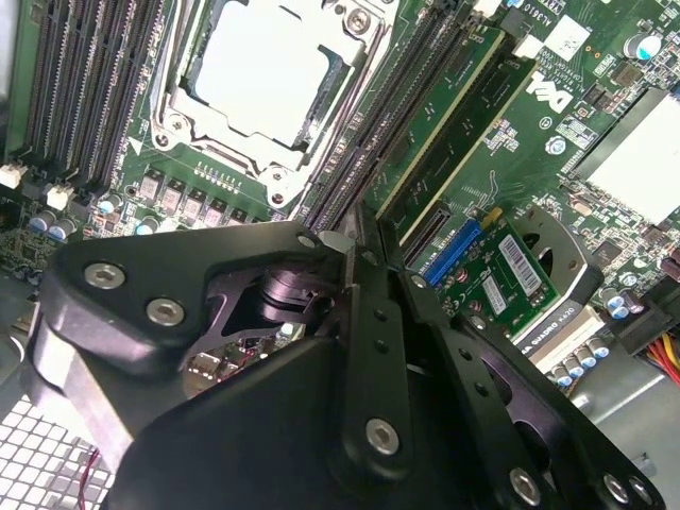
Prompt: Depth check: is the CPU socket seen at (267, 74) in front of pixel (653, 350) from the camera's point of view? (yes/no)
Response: Yes.

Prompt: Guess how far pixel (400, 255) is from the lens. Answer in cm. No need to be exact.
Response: ~15 cm.

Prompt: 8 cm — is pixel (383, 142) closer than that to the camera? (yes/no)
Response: No.

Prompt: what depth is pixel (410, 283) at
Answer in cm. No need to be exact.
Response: ~13 cm.

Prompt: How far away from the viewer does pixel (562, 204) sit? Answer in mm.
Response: ~194 mm.

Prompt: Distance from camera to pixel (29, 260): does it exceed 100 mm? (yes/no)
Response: Yes.

